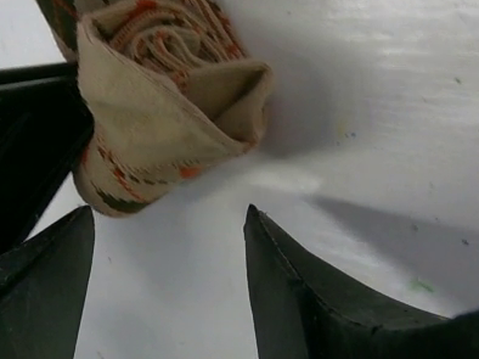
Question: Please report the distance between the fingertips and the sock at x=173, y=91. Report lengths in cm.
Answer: 4.6 cm.

